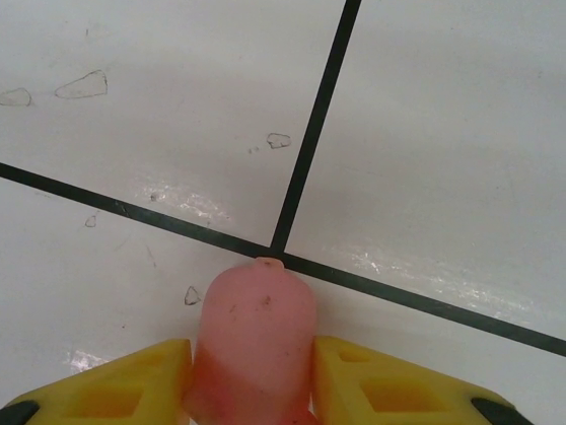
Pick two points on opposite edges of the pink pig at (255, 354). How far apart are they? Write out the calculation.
Physical size ≈ 2.6 cm
Edge pixels: (195, 354), (310, 354)
Apparent size = 310 − 195 = 115 px
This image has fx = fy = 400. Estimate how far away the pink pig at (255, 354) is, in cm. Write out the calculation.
Depth = focal length × physical size / apparent size = 400 × 2.6 / 115 = 9.0 cm
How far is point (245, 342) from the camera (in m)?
0.082
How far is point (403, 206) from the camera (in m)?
0.105
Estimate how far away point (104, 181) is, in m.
0.112
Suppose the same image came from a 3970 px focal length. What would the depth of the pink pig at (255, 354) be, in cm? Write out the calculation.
Depth = focal length × physical size / apparent size = 3970 × 2.6 / 115 = 89.8 cm
